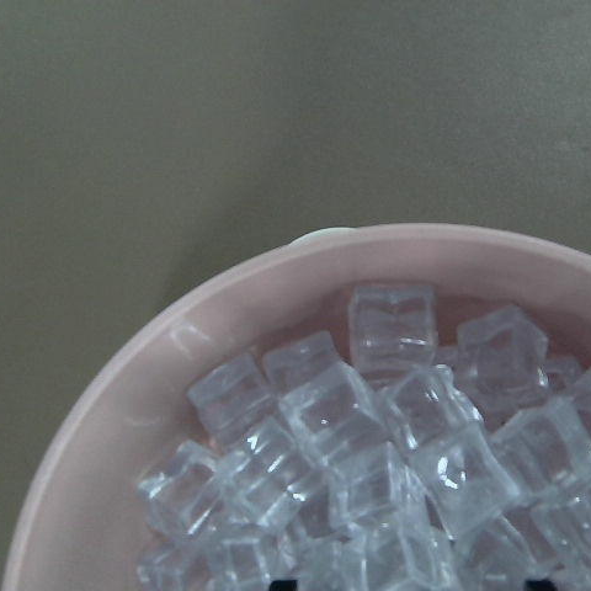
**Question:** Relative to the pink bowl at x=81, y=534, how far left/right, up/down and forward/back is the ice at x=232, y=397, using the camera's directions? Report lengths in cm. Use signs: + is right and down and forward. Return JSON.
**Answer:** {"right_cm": 3.7, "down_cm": -3.4, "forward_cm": 2.0}

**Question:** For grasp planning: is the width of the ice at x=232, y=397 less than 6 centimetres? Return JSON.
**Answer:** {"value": true}

